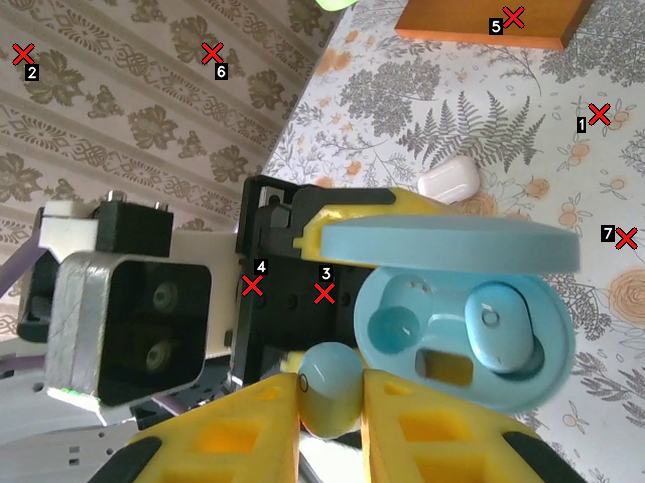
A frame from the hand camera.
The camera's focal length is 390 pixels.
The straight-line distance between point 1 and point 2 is 24.5 inches.
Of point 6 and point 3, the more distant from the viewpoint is point 6.
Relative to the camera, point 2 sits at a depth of 18.5 inches.
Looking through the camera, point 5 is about 15.3 inches away.
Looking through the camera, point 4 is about 6.0 inches away.
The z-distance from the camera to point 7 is 11.5 inches.
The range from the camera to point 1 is 12.9 inches.
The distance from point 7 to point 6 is 22.6 inches.
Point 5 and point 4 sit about 15.8 inches from each other.
